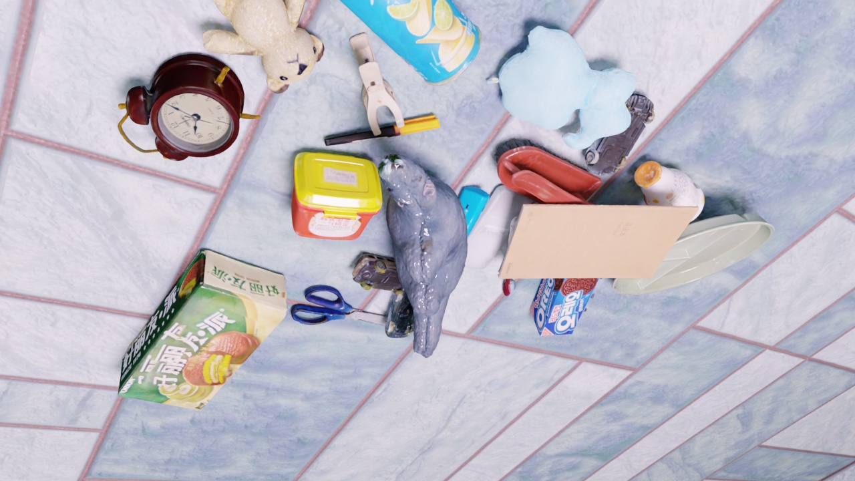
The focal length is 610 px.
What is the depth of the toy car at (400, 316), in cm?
86.0
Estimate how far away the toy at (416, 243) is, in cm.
69.8
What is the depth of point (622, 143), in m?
0.705
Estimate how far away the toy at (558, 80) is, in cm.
64.5
